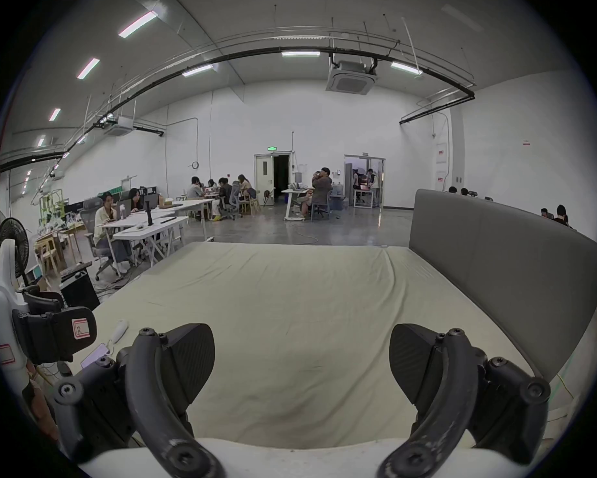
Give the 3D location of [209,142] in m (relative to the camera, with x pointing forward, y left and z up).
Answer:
(6.470, 3.739, 4.017)

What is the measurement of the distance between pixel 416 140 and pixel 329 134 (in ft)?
12.550

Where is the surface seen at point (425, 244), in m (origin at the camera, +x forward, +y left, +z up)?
(1.147, -0.933, -0.036)

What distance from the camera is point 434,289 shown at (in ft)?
2.584

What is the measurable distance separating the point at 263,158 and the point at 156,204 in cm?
527.6

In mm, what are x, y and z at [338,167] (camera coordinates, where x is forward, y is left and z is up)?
(6685, -1549, 2769)

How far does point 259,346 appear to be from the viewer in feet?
1.772

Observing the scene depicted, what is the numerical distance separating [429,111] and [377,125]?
2.379 metres

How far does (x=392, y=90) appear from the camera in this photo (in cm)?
537.7

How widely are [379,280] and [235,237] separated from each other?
3071 millimetres

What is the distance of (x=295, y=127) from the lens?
6.262 metres

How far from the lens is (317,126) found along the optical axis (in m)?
6.216

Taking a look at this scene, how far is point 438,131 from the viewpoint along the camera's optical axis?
5432 mm

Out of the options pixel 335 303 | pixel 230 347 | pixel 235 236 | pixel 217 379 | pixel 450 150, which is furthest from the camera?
pixel 450 150

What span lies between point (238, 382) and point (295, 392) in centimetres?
16.4

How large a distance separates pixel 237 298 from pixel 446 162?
27.651ft

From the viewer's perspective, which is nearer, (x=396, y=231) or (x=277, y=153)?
(x=396, y=231)

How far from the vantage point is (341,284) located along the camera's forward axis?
91.1 cm

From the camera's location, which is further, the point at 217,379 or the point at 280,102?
the point at 280,102

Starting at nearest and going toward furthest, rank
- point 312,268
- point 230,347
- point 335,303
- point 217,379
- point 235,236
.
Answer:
point 217,379
point 230,347
point 335,303
point 312,268
point 235,236

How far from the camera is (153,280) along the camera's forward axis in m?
0.872

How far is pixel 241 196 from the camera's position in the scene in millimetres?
5311

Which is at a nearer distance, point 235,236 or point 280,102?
point 235,236
